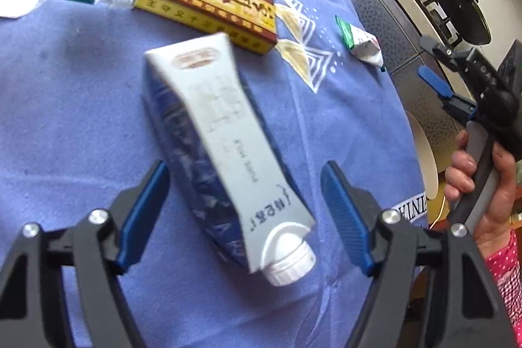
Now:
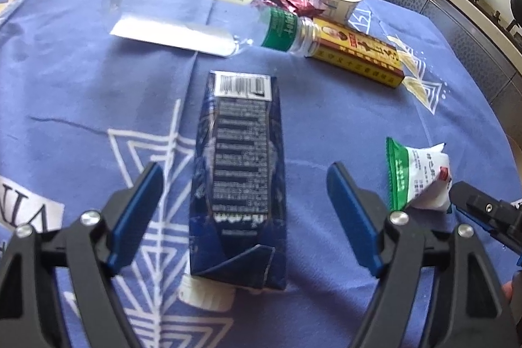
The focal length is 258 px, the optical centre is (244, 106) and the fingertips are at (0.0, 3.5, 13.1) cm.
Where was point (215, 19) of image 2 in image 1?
out of view
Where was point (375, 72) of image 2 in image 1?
[232, 33]
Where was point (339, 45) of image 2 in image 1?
out of view
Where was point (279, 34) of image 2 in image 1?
out of view
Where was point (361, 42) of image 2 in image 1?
out of view
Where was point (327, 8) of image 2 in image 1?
out of view
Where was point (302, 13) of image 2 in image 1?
out of view
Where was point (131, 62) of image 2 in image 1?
out of view
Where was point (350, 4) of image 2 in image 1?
out of view
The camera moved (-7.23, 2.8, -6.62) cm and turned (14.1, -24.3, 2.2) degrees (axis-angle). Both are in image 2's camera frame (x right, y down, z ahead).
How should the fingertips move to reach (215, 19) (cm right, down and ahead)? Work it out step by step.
Same point in image 1: out of view, so can't triangulate
Depth ≈ 27.4 cm
Right of the camera ≈ -3.2 cm
Down from the camera ≈ -9.6 cm
From the fingertips = (right, down, depth) - fingertips = (-3.2, -9.6, 27.4) - (0.0, 3.5, 13.1) = (-3.2, -13.1, 14.3) cm
Between the fingers? no
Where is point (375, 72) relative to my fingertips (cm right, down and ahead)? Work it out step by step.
Same point in image 1: (232, 33)
Lens distortion: too large to triangulate
Depth ≈ 26.3 cm
Right of the camera ≈ 14.8 cm
Down from the camera ≈ -3.7 cm
From the fingertips = (right, down, depth) - fingertips = (14.8, -3.7, 26.3) - (0.0, 3.5, 13.1) = (14.8, -7.2, 13.2) cm
Between the fingers? no
